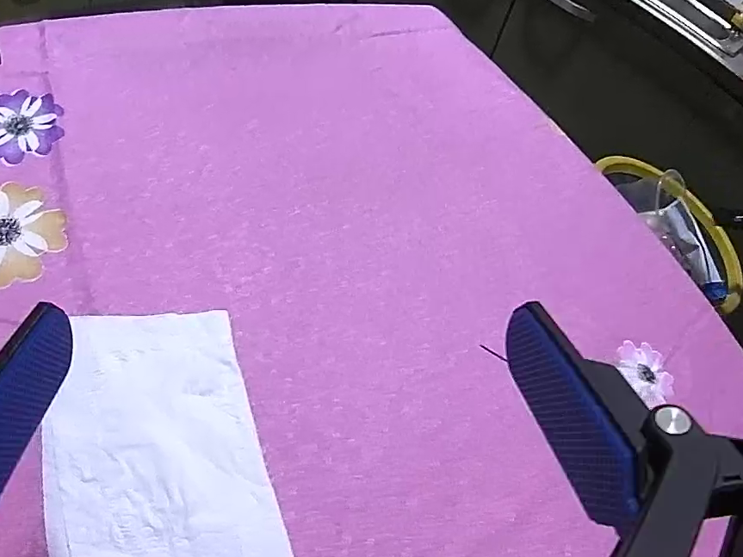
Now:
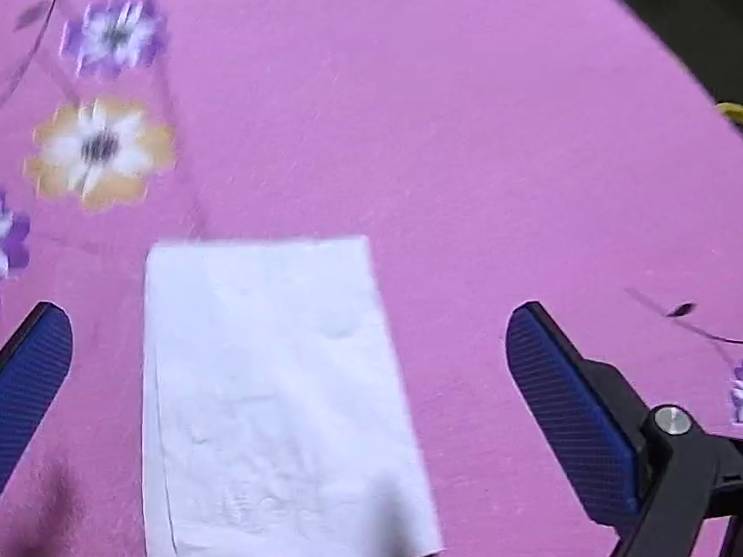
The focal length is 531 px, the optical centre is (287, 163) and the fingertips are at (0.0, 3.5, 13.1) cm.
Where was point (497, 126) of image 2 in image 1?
[358, 203]
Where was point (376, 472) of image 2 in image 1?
[236, 507]
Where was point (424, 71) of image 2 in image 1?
[293, 155]
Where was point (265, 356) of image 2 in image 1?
[140, 411]
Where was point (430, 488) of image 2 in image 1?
[284, 521]
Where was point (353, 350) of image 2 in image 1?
[215, 406]
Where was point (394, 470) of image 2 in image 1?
[251, 506]
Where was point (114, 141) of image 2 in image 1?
[16, 224]
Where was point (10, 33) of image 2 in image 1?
out of view
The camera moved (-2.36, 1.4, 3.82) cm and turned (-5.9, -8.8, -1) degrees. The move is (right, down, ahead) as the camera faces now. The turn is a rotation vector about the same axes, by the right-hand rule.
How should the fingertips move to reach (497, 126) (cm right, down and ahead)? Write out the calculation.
In image 1: (358, 203)
Lens distortion: too large to triangulate
Estimated depth ≈ 28.2 cm
Right of the camera ≈ 11.8 cm
Down from the camera ≈ -2.1 cm
From the fingertips = (right, down, depth) - fingertips = (11.8, -2.1, 28.2) - (0.0, 3.5, 13.1) = (11.8, -5.6, 15.1) cm
Would closing now pinch that exact spot? no
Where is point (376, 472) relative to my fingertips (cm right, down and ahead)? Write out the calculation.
In image 1: (236, 507)
Lens distortion: too large to triangulate
Estimated depth ≈ 15.6 cm
Right of the camera ≈ 3.0 cm
Down from the camera ≈ 10.5 cm
From the fingertips = (right, down, depth) - fingertips = (3.0, 10.5, 15.6) - (0.0, 3.5, 13.1) = (3.0, 7.0, 2.5) cm
Would closing now pinch that exact spot? no
